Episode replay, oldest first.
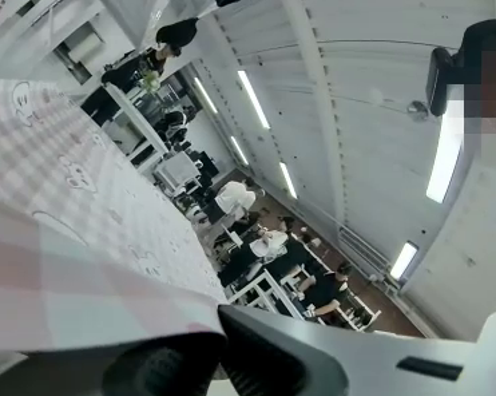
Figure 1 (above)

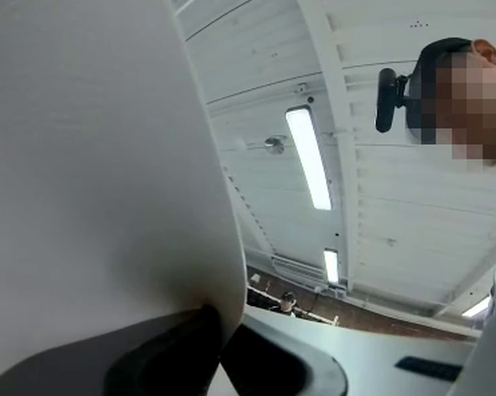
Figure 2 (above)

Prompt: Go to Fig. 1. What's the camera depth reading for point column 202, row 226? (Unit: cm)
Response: approximately 360 centimeters

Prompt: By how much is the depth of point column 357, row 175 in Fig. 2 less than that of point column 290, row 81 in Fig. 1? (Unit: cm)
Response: 120 centimeters

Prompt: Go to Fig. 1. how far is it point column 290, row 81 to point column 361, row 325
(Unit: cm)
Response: approximately 438 centimeters

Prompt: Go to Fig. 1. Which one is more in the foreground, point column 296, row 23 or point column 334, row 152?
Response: point column 296, row 23

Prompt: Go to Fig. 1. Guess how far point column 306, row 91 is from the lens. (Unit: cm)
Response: approximately 296 centimeters

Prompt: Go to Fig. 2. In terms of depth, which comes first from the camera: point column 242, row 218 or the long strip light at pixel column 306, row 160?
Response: the long strip light at pixel column 306, row 160

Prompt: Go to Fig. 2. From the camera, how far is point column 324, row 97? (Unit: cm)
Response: approximately 149 centimeters

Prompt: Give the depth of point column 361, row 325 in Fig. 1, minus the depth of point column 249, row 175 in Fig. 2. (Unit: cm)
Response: 59 centimeters

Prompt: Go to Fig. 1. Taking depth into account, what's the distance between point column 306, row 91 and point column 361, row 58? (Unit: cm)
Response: approximately 113 centimeters

